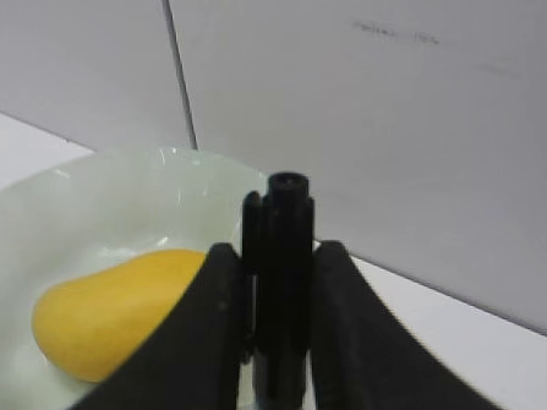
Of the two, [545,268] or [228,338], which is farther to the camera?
[545,268]

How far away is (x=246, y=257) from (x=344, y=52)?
202 millimetres

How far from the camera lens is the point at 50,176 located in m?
0.385

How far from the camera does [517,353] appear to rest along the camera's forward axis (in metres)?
0.330

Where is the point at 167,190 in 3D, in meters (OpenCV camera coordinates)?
(-0.071, -0.010, 0.401)

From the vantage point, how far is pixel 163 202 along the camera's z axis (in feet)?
1.322

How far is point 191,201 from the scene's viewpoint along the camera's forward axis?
399 mm

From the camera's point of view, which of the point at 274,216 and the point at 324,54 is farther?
the point at 324,54

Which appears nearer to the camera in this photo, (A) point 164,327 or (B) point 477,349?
(A) point 164,327

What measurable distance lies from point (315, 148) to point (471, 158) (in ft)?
0.301

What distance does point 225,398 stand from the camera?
0.089 m

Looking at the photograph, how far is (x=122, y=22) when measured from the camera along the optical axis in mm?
366

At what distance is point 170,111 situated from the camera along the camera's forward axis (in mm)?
399

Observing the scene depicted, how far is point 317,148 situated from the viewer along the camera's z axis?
13.55 inches

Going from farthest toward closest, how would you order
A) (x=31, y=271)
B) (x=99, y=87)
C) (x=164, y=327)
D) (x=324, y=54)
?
(x=99, y=87) → (x=31, y=271) → (x=324, y=54) → (x=164, y=327)

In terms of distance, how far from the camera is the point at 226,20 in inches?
12.56

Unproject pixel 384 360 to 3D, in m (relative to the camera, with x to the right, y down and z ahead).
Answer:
(0.015, 0.020, 0.080)

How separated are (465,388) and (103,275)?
276mm

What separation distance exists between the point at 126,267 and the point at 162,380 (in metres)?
0.260

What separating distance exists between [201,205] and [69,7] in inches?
6.05

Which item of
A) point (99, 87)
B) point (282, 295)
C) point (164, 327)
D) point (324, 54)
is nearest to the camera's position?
point (164, 327)

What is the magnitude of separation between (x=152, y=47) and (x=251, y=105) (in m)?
0.074

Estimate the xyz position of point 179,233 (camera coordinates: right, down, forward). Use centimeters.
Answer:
(-6.3, 1.9, 40.4)
